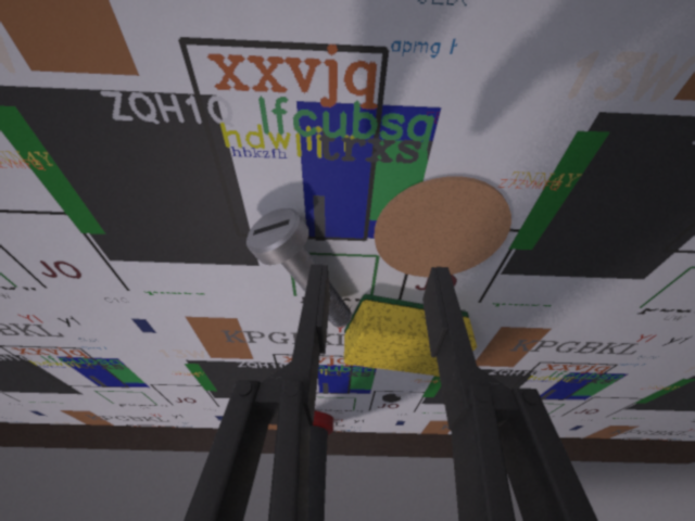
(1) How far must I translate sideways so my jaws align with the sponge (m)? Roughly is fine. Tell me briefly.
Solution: Close to 0.02 m right.
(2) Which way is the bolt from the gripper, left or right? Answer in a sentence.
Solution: I'd say left.
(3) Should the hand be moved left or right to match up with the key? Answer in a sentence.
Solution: For the key, it's right.
